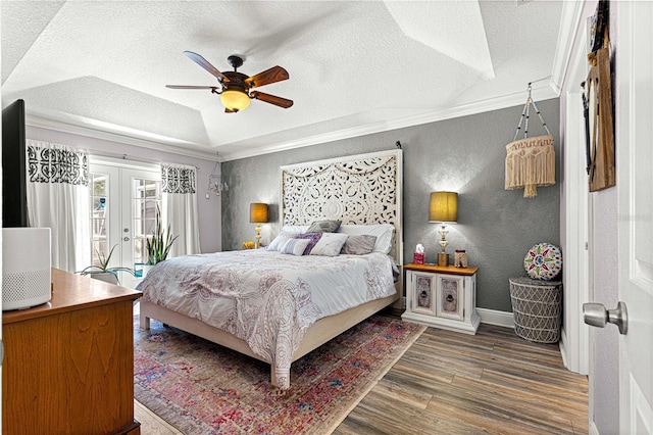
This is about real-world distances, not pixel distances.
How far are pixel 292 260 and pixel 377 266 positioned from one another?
0.91 m

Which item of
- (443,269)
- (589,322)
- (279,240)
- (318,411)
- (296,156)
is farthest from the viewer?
(296,156)

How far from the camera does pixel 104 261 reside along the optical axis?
441 centimetres

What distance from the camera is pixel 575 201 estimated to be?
243 cm

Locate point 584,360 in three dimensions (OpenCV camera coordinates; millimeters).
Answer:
(1869, 1040, 2301)

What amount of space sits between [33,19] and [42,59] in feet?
2.16

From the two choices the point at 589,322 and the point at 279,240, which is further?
the point at 279,240

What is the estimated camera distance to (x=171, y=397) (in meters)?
2.07

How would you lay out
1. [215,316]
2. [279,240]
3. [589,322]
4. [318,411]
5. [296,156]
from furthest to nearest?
1. [296,156]
2. [279,240]
3. [215,316]
4. [318,411]
5. [589,322]

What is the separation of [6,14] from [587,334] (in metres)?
4.75

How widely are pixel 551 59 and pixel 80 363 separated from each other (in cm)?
368

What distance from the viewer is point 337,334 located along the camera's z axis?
2.70 m

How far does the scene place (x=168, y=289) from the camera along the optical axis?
291 cm

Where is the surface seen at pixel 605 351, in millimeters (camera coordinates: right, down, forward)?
(1256, 604, 1428)

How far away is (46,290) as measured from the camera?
3.67 feet

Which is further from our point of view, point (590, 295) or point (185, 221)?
point (185, 221)

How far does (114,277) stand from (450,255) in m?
3.92

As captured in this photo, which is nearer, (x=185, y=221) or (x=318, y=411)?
(x=318, y=411)

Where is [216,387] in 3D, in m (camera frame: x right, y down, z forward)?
(-0.75, 1.17, 2.18)

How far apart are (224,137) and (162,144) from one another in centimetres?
104

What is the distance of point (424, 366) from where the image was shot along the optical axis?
246 cm

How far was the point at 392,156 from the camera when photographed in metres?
4.01

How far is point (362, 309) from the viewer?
3117mm
